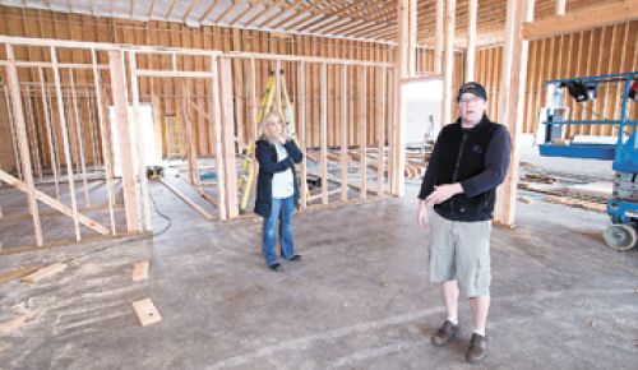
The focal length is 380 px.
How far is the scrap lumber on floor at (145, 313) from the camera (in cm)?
352.2
